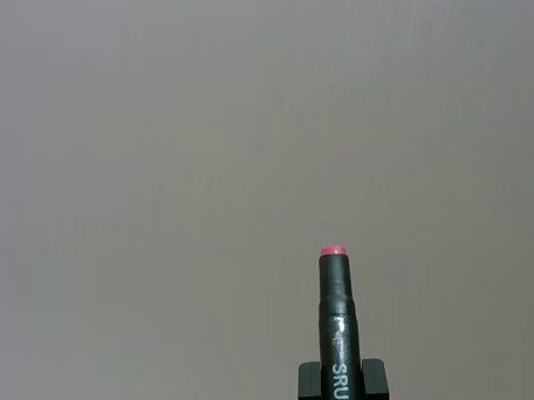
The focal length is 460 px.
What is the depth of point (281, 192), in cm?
29.1
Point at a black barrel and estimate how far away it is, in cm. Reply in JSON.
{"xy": [336, 322], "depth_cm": 16.0}
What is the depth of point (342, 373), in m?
0.151
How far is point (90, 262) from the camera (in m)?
0.326
